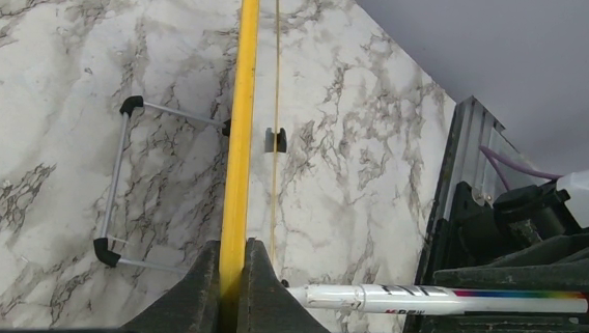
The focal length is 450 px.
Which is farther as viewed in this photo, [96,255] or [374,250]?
[374,250]

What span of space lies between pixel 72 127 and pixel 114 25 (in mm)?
129

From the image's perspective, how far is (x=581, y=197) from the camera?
19.47 inches

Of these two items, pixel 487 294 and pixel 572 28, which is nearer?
pixel 487 294

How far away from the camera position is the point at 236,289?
0.316 ft

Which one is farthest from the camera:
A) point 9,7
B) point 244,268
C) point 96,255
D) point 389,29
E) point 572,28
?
point 389,29

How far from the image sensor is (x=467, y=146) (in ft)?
2.447

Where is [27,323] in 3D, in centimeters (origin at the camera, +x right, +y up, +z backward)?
(-18.0, -10.6, -28.2)

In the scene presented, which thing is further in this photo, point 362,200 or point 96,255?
point 362,200

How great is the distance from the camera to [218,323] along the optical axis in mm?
78

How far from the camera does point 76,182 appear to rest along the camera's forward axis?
345 mm

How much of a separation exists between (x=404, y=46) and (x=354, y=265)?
1.520ft

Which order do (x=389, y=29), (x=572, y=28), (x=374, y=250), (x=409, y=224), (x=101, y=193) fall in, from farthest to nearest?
(x=389, y=29)
(x=572, y=28)
(x=409, y=224)
(x=374, y=250)
(x=101, y=193)

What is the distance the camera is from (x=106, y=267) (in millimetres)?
330

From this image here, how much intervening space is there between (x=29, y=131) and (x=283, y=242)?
24.8 centimetres

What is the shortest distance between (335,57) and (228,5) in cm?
16.9

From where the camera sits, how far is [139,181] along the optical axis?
1.246 ft

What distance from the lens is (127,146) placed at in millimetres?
386

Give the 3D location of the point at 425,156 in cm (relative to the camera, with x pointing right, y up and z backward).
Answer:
(18.9, 1.4, -67.3)

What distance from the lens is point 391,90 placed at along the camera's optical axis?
69.5cm

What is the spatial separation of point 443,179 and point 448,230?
95mm

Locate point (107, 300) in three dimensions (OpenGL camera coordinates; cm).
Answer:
(-14.0, -10.0, -32.0)

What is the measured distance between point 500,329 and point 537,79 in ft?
2.355
